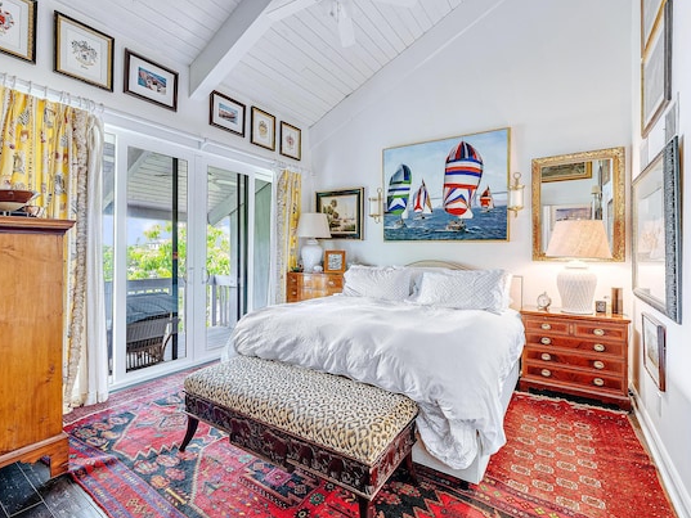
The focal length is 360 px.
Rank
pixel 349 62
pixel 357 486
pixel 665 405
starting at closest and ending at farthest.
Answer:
1. pixel 357 486
2. pixel 665 405
3. pixel 349 62

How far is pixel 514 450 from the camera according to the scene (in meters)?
2.15

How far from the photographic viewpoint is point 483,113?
3736 millimetres

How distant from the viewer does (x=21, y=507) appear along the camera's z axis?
169 centimetres

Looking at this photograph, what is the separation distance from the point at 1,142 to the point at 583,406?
456 cm

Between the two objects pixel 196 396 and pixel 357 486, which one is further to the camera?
pixel 196 396

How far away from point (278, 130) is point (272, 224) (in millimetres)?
1193

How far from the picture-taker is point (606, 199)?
312 cm

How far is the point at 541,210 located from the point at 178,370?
12.8 ft

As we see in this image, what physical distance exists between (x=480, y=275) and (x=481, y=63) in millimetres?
2261

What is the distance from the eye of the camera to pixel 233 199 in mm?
4198

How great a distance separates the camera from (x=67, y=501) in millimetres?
1720

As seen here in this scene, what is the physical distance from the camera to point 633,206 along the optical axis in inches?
113

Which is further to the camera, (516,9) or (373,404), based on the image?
(516,9)

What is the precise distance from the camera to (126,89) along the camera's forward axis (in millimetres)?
3098

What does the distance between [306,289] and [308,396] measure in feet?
9.02

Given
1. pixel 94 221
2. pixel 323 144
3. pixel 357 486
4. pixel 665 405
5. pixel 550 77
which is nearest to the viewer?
pixel 357 486

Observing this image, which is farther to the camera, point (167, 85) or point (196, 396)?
point (167, 85)

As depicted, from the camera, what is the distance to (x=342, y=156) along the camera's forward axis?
4761mm

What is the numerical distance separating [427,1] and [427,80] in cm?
73

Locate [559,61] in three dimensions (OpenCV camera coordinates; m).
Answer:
(2.01, -1.86, 3.35)

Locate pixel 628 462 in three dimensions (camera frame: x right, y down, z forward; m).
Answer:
(1.62, 1.17, 2.01)

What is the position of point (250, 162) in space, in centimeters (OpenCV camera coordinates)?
(-111, -113, 423)
